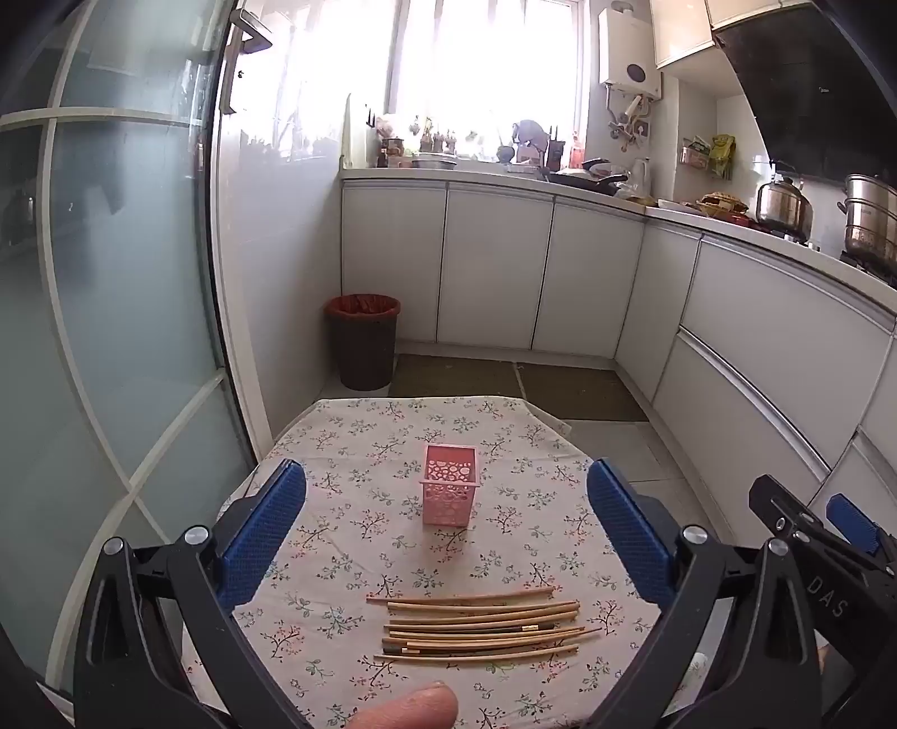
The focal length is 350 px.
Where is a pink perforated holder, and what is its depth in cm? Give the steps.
Pixel: (447, 484)
Endpoints: (422, 484), (476, 486)
Apparent size = √((476 - 422)² + (486 - 484)²) = 54 px
Physical size ≈ 7.0 cm
Distance = focal length · physical size / apparent size = 350 · 7.0 / 54 = 45.4 cm
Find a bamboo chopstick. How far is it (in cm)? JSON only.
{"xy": [537, 590], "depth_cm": 37.5}
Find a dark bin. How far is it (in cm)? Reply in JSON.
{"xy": [359, 320], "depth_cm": 110.2}
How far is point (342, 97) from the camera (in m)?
0.93
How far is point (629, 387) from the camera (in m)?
1.37
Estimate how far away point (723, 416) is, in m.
0.73
